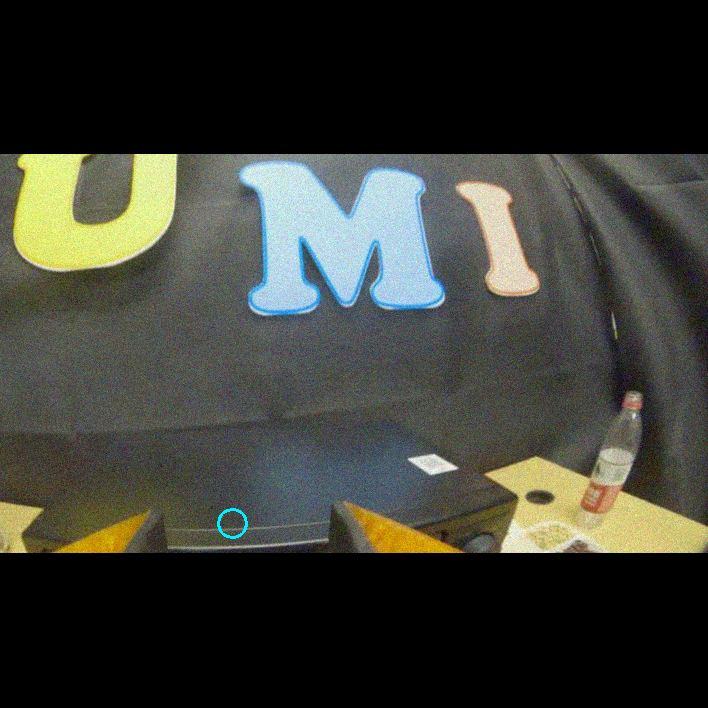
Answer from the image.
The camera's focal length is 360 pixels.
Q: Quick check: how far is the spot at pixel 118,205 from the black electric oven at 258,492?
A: Approximately 55.2 centimetres.
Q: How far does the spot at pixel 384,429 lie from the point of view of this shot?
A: Roughly 42.0 centimetres from the viewpoint.
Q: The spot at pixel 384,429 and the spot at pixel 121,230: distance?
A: The distance is about 51.4 centimetres.
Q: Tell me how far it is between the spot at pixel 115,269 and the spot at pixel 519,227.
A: I get 92.4 centimetres.
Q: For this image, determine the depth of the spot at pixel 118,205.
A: 45.4 centimetres.
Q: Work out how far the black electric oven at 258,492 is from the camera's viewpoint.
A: 24.8 centimetres.
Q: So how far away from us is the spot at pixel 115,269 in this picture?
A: The camera is 44.3 centimetres from the spot at pixel 115,269.
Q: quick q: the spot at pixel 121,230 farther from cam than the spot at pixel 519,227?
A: no
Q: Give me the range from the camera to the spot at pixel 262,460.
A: I'd estimate 31.5 centimetres.
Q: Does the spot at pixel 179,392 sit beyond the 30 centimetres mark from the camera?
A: yes
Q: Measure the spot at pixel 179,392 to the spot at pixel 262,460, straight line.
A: Roughly 25.3 centimetres.
